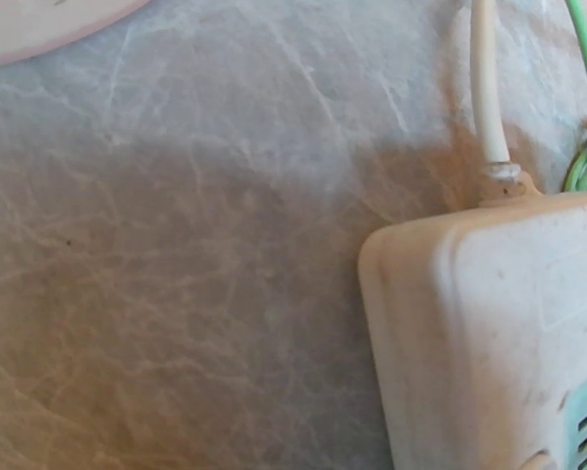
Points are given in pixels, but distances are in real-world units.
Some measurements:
The vector from pixel column 13, row 452 to pixel column 269, row 381 has a length of 5.3 centimeters.
From the lens, pixel column 432, row 226 is about 8.2 centimeters away.
The distance of pixel column 522, row 75 from pixel column 398, row 390 is about 10.9 centimeters.
The range offset of pixel column 522, row 75 beyond pixel column 398, row 390 is 4.5 centimeters.
The range from the camera to pixel column 269, row 381 is 9.4 centimeters.
The camera is separated from pixel column 476, row 240 by 7.8 centimeters.
